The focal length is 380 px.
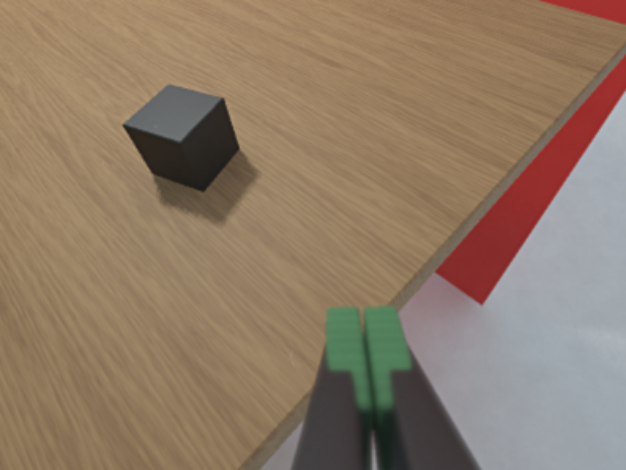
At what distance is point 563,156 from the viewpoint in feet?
1.988

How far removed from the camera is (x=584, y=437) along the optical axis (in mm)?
875

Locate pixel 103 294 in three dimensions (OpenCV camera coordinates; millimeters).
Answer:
(-119, 33, 221)

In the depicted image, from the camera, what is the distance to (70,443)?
7.06 inches

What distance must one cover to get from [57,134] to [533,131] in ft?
1.202

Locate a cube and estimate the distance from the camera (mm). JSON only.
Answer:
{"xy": [183, 136], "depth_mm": 222}

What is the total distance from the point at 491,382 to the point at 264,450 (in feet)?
3.099

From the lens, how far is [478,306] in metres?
1.063

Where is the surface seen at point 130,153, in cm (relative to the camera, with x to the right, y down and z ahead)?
(-13.8, -6.2, 28.6)

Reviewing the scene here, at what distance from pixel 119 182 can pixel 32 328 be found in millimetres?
106

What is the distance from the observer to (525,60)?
313 mm

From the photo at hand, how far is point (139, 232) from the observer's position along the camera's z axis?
24.3cm

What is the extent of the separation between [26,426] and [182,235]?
4.56 inches

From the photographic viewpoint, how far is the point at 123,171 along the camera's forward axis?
0.905 ft

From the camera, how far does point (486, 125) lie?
0.272 m
